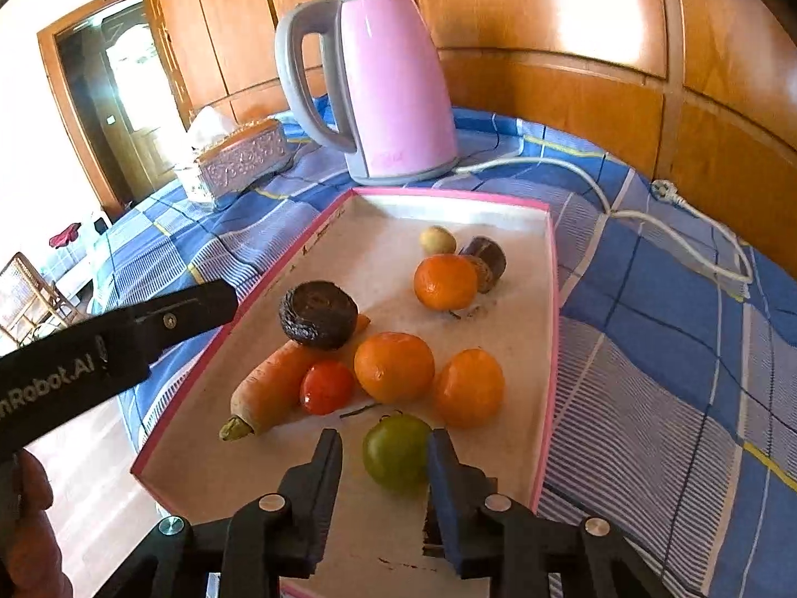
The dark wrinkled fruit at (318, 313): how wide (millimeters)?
43 mm
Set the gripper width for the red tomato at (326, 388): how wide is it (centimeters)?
3 cm
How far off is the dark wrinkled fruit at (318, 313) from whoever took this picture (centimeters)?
18 cm
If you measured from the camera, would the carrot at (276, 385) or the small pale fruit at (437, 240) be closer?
the carrot
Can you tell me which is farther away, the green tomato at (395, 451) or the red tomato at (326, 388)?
the red tomato
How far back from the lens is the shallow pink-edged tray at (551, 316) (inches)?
7 in
